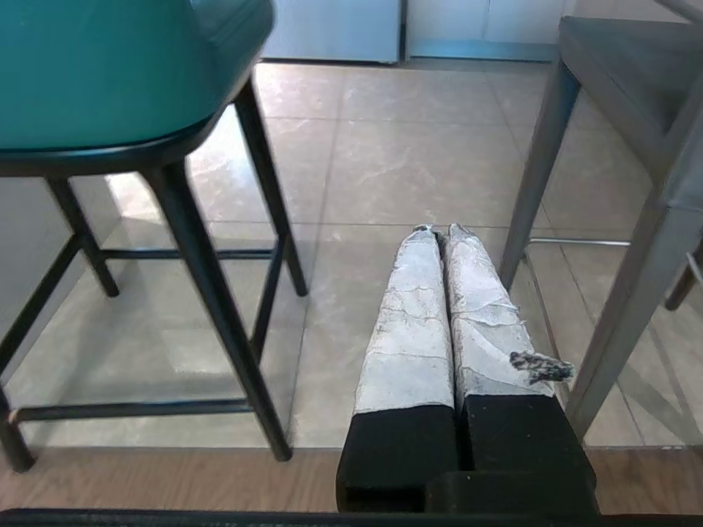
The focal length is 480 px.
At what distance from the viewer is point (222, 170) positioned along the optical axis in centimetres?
140.8

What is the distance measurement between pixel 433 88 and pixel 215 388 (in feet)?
4.718

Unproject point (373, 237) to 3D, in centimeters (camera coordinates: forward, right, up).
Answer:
(116.8, 5.5, 6.4)

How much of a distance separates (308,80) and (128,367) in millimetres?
1367

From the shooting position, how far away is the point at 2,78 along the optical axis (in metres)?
0.347

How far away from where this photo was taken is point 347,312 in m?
0.985

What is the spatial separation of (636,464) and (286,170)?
43.91 inches

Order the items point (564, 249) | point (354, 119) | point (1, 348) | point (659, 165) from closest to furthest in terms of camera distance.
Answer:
1. point (659, 165)
2. point (1, 348)
3. point (564, 249)
4. point (354, 119)

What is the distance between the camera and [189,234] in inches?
20.20

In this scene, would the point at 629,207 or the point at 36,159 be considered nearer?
the point at 36,159

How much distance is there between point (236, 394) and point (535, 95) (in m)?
1.580

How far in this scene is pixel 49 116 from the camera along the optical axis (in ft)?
1.223

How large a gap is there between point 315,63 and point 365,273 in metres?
1.299

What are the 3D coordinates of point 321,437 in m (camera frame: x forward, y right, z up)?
(0.784, -0.047, -0.286)

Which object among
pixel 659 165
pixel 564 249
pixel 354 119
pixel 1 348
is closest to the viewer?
pixel 659 165

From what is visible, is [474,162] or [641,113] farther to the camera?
[474,162]

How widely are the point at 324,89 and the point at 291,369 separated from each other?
1.267 meters

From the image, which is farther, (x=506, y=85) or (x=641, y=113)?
(x=506, y=85)

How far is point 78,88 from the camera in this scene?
35.9 centimetres

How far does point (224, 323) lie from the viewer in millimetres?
586

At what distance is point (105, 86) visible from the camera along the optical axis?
36.4 cm

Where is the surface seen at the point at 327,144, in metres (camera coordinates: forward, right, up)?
(1.517, -0.072, 0.375)

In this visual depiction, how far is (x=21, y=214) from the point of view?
3.000ft
